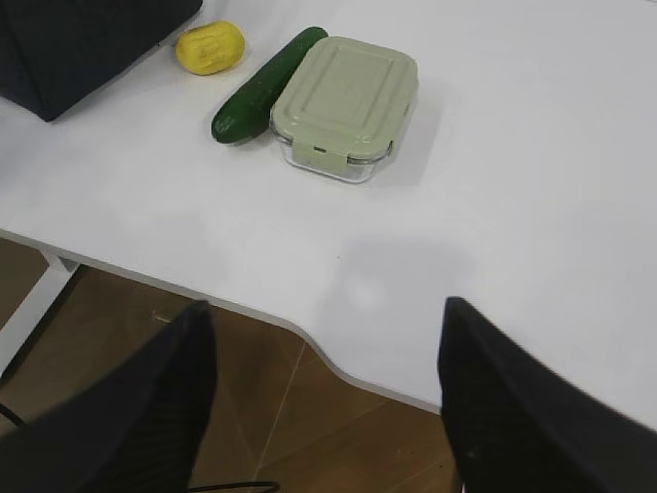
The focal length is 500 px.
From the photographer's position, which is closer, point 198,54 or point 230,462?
point 198,54

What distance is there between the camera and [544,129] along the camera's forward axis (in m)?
0.489

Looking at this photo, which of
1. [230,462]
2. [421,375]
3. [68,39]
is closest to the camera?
[421,375]

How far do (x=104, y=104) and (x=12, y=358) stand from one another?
87.1cm

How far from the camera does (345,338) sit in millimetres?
359

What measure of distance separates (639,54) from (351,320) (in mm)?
461

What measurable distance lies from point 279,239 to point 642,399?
280mm

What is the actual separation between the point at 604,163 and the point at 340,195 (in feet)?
0.811

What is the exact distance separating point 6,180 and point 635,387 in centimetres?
51.1

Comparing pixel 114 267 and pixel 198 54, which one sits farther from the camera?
pixel 198 54

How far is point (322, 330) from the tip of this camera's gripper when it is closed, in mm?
246

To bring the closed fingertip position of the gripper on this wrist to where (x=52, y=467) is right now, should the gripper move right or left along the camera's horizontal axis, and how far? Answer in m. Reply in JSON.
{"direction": "left", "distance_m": 0.031}

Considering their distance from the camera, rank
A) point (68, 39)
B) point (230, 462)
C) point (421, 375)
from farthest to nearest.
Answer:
point (230, 462) > point (68, 39) > point (421, 375)

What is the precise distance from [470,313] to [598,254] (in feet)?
1.162

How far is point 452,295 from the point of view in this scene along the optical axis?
0.382 m

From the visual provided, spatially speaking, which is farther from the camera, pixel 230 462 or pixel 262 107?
pixel 230 462

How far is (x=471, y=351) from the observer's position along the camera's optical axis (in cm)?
9.6

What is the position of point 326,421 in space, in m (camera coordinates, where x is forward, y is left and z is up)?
(1.068, 0.008, -0.410)

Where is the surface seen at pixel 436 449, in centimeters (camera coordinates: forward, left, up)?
(104.2, -21.8, -45.5)

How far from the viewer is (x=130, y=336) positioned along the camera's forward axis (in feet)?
3.749

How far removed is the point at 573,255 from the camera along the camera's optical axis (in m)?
0.407

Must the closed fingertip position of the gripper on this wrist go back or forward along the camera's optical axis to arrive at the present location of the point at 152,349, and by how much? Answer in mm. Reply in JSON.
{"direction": "back", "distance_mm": 29}

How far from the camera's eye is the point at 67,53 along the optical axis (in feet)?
1.447

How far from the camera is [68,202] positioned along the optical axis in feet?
1.370

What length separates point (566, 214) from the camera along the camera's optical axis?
431 millimetres

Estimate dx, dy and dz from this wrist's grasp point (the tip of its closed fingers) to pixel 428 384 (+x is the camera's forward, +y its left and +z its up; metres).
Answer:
(0.222, -0.067, -0.081)

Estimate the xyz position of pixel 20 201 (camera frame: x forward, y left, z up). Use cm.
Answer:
(41.6, 25.4, 2.1)
